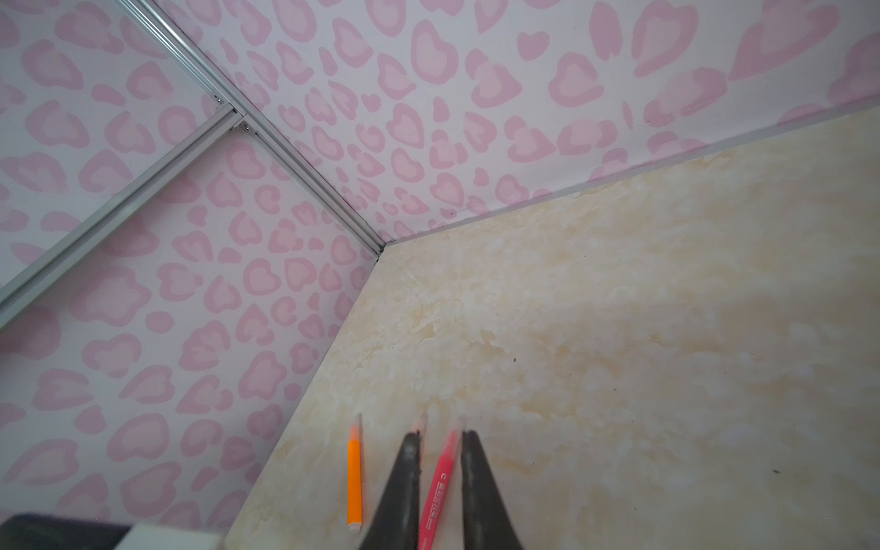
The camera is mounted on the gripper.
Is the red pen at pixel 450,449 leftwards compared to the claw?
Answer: Nope
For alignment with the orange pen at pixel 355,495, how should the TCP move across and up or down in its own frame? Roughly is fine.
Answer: 9 cm to the left; 29 cm down
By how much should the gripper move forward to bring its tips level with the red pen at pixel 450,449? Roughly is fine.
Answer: Around 15 cm
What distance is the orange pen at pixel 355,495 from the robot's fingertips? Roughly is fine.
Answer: Around 34 cm
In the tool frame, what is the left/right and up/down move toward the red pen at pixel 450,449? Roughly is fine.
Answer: 2 cm to the right; 21 cm down
